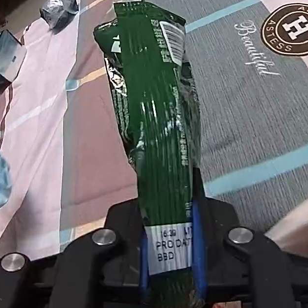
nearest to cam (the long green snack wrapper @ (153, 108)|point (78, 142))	the long green snack wrapper @ (153, 108)
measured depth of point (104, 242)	8.0 centimetres
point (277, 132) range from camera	23.4 centimetres
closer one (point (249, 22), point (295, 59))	point (295, 59)
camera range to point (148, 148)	9.3 centimetres
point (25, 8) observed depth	217.3 centimetres
